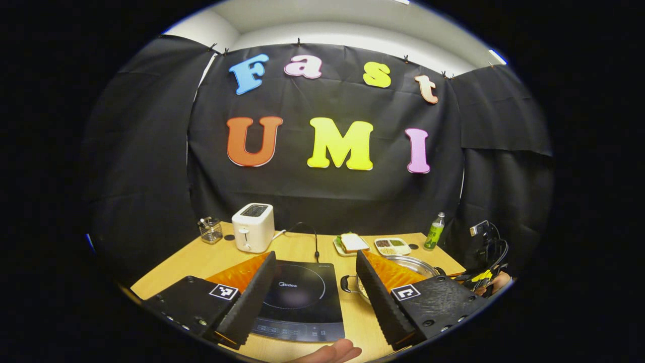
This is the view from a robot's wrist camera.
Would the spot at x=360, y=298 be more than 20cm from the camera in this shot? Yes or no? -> Yes
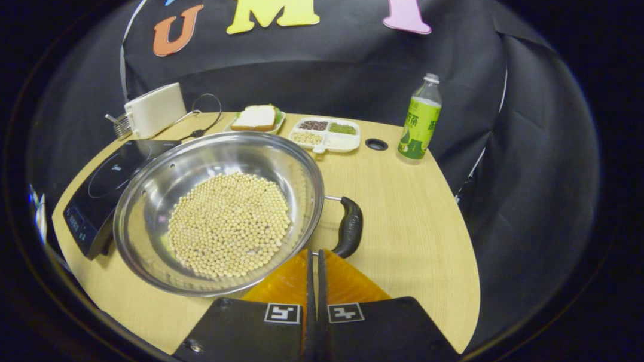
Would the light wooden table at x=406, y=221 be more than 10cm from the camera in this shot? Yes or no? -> Yes
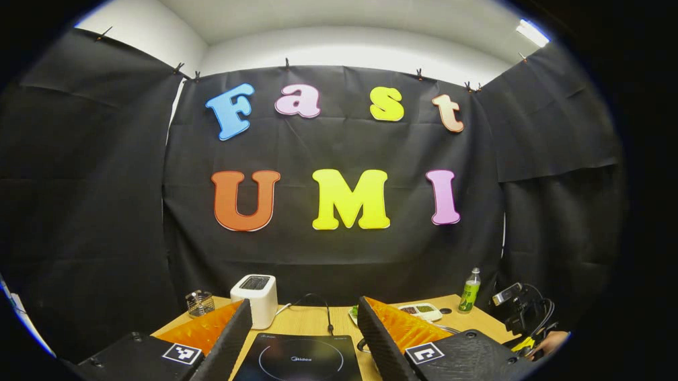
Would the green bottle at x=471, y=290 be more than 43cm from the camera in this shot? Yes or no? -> Yes
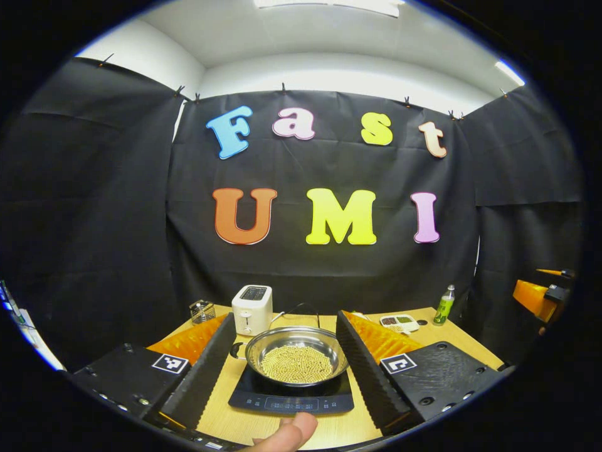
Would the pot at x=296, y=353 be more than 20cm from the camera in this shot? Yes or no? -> Yes
